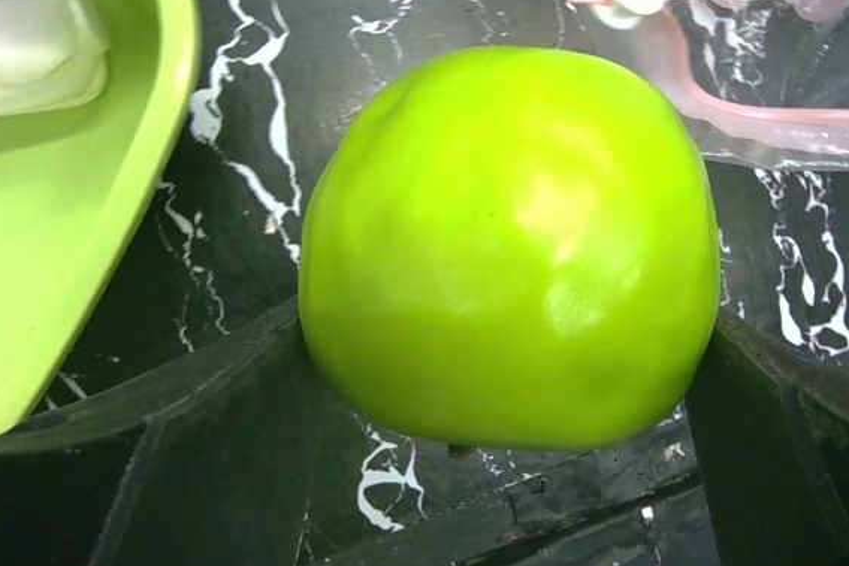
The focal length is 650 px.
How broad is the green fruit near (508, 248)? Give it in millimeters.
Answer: around 69 millimeters
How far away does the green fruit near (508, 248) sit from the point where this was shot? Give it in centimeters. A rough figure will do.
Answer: around 9 centimeters
